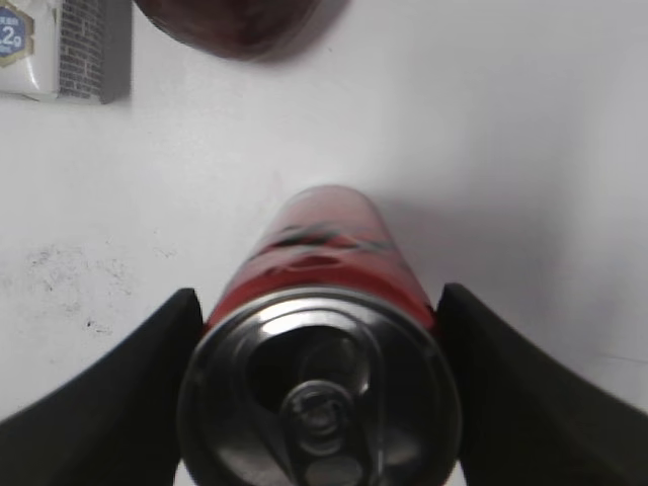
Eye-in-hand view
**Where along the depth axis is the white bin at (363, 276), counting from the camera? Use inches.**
no white bin in view

**distance from camera to the cola at (324, 254)? Use inches.**
about 4.1 inches

